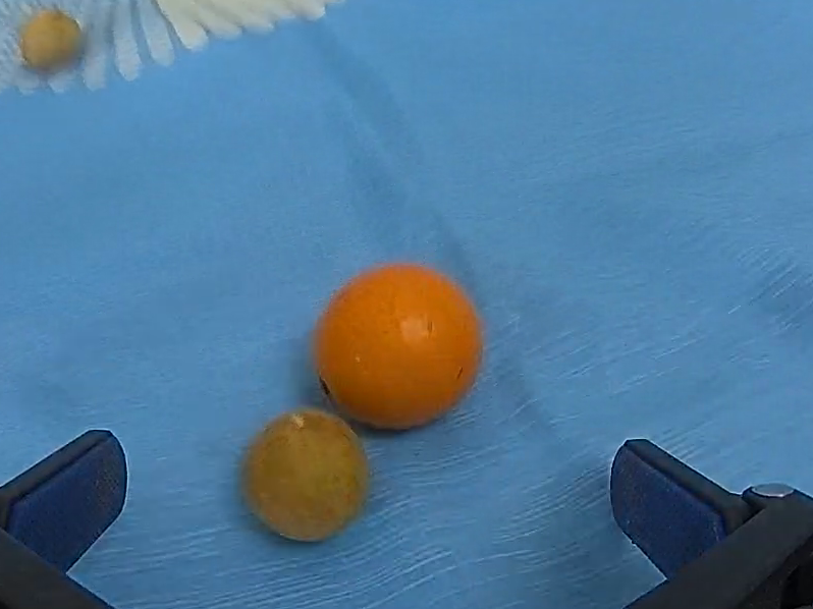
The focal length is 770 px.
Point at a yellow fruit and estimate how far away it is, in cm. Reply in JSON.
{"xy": [307, 460], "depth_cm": 14.0}
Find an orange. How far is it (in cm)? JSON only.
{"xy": [397, 336], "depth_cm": 15.3}
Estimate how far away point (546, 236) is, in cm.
20.0
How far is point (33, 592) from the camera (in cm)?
6.6
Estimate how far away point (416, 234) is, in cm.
20.1
